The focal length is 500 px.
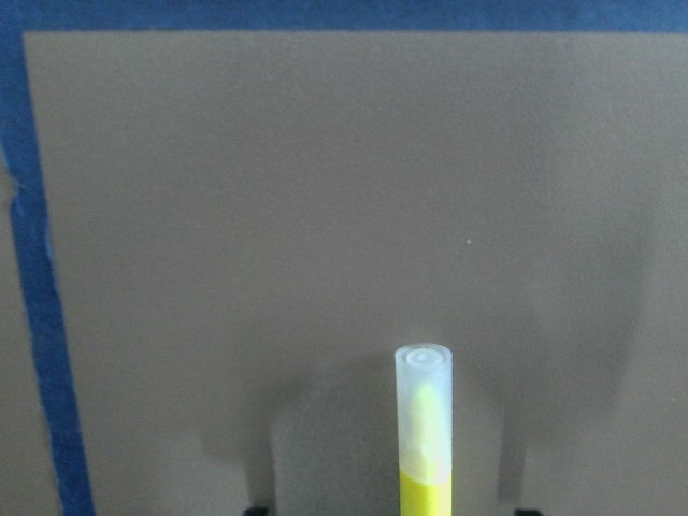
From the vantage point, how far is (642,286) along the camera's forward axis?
144mm

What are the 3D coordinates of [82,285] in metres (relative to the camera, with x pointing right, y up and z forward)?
(-0.072, -0.008, 0.135)

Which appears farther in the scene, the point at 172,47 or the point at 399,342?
the point at 399,342

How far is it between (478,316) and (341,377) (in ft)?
0.144

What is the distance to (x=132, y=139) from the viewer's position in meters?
0.127

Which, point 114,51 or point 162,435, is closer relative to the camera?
point 114,51

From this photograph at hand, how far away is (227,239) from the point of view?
13.4cm

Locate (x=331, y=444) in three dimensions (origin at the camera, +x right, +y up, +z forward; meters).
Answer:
(-0.004, -0.057, 0.151)

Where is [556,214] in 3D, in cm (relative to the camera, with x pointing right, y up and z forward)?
(5.8, 1.2, 13.8)

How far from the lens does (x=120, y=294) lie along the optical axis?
0.136 metres

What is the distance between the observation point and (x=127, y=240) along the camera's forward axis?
13.3 centimetres

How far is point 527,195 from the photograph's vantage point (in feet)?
0.446

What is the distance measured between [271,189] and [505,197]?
0.064 metres

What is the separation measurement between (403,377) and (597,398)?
63mm

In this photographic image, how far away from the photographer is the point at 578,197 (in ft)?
0.449

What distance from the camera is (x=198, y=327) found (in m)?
0.140

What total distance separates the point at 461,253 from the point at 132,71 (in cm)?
9.7

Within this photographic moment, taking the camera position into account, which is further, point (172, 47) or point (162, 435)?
point (162, 435)

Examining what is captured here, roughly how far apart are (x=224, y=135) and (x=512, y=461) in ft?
0.428

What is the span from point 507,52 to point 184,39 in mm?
81

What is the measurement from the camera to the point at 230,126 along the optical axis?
5.00 inches
